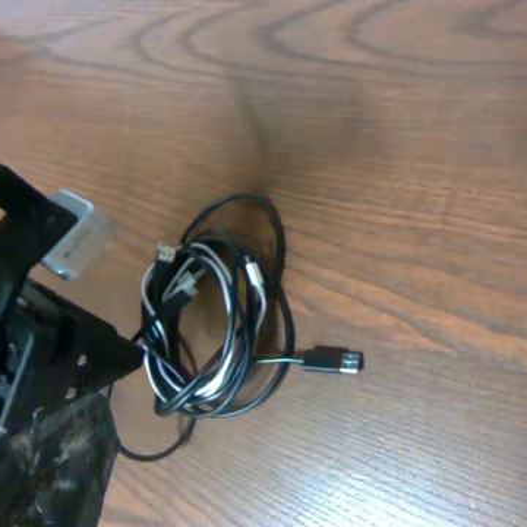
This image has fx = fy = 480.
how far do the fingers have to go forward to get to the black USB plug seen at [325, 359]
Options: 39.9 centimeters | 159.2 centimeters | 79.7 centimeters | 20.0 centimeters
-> 20.0 centimeters
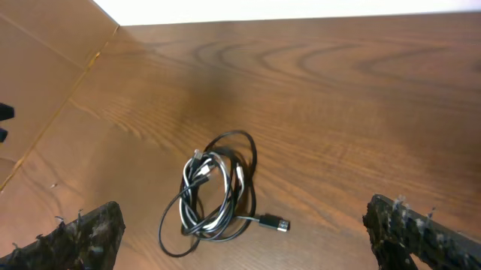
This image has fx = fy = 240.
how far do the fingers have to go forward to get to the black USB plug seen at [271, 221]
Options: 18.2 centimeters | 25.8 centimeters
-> 18.2 centimeters
